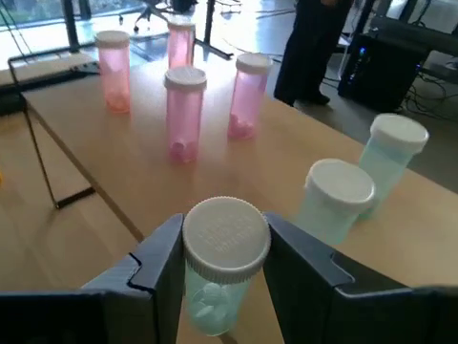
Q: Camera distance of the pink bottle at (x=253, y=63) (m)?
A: Depth: 0.213 m.
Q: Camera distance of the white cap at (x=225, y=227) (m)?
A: Depth: 0.090 m.
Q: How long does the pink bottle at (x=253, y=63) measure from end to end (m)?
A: I'd say 0.064 m.
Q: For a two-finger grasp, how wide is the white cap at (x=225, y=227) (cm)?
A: Best guess: 2.5 cm.
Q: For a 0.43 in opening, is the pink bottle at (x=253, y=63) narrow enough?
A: No.
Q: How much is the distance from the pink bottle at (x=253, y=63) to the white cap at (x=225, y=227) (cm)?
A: Straight line: 15.6 cm.
